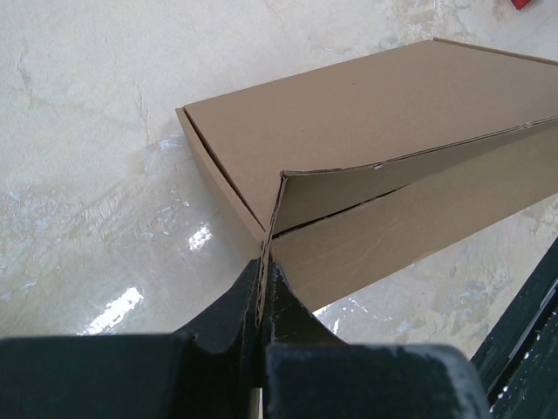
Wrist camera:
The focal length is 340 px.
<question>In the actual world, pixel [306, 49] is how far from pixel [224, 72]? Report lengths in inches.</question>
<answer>3.6 in.</answer>
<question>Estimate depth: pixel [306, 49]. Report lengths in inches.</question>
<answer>14.0 in.</answer>
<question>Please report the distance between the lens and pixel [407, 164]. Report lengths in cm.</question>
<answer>16.0 cm.</answer>
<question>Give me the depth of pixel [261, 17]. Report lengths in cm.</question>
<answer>35.0 cm.</answer>
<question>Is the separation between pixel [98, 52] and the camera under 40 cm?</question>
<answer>Yes.</answer>
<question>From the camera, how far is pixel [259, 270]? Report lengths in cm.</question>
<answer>12.9 cm.</answer>
